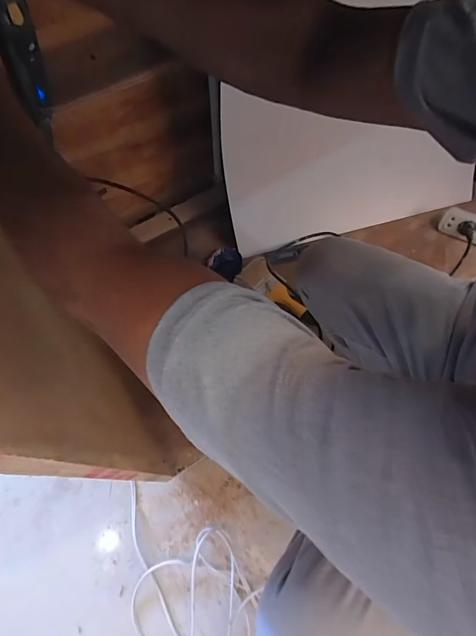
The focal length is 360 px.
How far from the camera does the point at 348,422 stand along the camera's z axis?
0.13 metres

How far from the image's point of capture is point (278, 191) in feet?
2.62

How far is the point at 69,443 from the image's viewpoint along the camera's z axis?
11.52 inches

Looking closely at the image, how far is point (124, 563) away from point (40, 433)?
0.56 meters

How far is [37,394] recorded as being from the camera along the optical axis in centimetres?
29.9

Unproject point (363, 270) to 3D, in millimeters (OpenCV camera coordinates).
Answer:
(165, -62, 477)

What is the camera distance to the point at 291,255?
82.6 cm

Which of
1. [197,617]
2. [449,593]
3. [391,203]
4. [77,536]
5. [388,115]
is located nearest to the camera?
[449,593]

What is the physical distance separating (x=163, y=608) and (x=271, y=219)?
2.627 ft

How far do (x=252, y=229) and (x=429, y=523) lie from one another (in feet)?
2.57

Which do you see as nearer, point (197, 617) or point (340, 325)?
point (340, 325)

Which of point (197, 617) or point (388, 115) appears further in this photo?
point (197, 617)

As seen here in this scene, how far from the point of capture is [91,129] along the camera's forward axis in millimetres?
694

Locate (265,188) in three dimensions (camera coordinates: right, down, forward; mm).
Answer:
(60, -278, 789)

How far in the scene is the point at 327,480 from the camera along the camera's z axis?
0.13 metres

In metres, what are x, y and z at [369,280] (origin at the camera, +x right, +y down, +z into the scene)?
(0.170, -0.049, 0.470)

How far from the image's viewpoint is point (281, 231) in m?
0.85

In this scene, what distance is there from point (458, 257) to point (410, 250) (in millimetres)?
98

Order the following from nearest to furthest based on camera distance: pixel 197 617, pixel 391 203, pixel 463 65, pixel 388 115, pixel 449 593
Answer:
1. pixel 449 593
2. pixel 463 65
3. pixel 388 115
4. pixel 197 617
5. pixel 391 203

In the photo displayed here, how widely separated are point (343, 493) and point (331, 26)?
359 millimetres

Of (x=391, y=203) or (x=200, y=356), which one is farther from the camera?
(x=391, y=203)

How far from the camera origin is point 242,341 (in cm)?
16.7

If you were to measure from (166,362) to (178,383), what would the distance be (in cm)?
1.2
